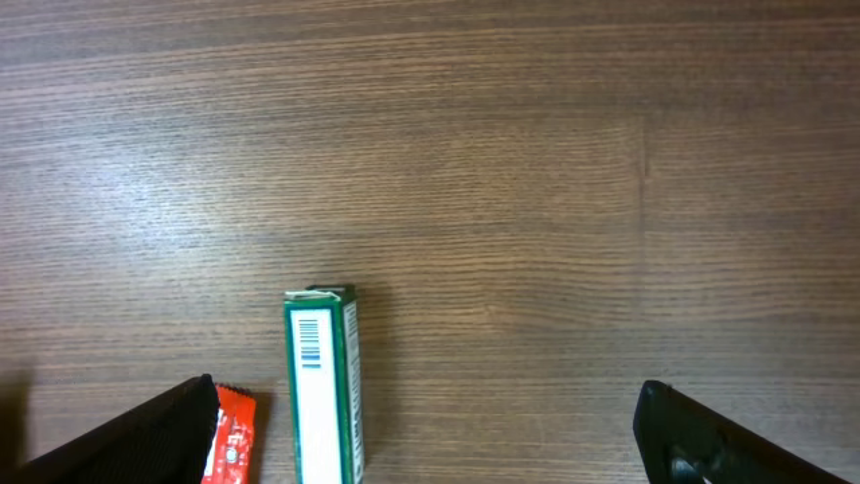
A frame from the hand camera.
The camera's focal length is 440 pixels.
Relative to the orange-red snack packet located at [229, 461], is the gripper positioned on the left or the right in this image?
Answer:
right
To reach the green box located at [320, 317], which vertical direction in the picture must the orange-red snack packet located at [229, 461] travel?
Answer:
up
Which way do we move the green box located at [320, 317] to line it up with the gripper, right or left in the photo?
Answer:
right
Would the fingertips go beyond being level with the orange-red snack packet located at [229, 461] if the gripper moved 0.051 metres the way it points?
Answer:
No.
